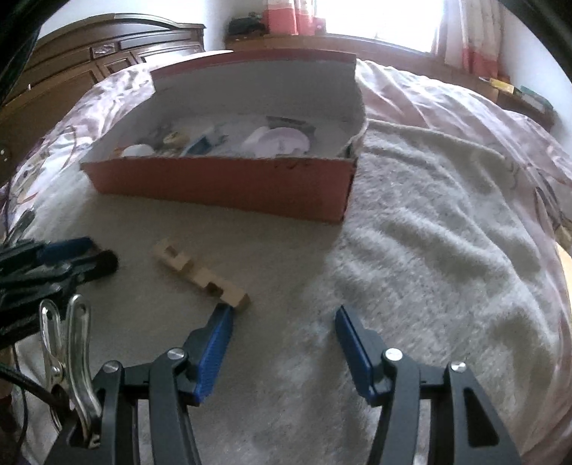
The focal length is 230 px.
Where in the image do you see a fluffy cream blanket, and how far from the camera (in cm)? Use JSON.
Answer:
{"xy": [425, 218], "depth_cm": 15.9}

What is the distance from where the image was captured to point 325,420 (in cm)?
8.5

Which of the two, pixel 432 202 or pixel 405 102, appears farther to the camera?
pixel 405 102

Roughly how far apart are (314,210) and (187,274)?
0.092m

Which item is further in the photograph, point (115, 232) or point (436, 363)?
point (115, 232)

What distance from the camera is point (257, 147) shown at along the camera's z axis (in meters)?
0.176

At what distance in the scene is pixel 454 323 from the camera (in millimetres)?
107

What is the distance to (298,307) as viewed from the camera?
123 millimetres

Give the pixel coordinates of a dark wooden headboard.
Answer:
[104,55]

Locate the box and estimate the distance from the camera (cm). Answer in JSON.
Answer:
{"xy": [224, 184], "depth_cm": 15.0}

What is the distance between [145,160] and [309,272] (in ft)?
0.467

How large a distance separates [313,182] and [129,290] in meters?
0.144

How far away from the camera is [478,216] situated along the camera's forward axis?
6.39 inches

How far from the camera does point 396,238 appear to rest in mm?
149

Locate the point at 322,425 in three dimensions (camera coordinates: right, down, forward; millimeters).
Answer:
(19, 95, 84)

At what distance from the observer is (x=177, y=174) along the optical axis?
151 mm

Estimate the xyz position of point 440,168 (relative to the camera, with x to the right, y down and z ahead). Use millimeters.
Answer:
(164, -71, 199)

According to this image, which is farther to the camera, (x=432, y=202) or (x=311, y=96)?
(x=311, y=96)

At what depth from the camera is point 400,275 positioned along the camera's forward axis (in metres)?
0.132

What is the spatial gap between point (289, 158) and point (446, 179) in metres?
0.173
